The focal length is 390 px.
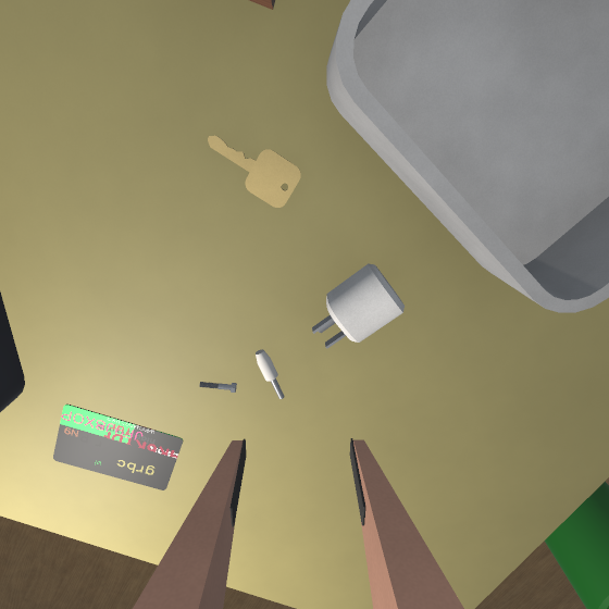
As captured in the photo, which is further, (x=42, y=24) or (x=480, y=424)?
(x=480, y=424)

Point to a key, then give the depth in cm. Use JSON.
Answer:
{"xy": [263, 172], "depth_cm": 21.8}

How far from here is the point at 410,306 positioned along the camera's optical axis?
9.90 inches

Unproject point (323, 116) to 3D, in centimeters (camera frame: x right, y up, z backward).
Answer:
(1.0, 10.0, -21.1)

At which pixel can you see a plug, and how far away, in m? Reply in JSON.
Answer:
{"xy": [360, 306], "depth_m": 0.215}

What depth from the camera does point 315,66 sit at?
20.2 centimetres

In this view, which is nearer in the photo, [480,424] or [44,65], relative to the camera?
[44,65]

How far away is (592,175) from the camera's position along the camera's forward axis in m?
0.220

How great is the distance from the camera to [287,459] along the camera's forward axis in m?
0.297

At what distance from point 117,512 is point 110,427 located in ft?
0.278

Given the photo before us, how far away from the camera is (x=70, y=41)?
197 millimetres

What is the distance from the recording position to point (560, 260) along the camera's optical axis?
0.721ft

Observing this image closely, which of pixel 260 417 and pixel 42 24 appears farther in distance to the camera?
pixel 260 417

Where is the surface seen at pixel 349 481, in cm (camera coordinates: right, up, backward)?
(3.5, -13.7, -30.5)

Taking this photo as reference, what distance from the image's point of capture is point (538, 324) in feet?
0.844

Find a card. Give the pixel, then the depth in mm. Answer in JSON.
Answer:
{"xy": [115, 447], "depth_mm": 290}

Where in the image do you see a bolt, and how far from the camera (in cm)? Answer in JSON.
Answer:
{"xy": [220, 386], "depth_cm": 26.7}

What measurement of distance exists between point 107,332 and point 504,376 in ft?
0.881

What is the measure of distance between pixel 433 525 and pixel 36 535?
1915mm

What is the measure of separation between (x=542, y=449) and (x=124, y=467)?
31.4cm

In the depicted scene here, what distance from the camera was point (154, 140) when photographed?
0.214 metres
